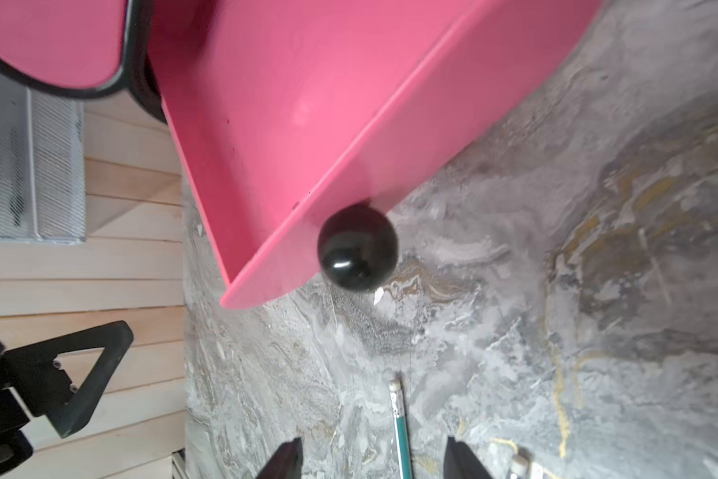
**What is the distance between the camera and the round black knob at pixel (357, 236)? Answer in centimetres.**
about 10.6 cm

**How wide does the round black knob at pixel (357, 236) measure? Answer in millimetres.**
about 28 mm

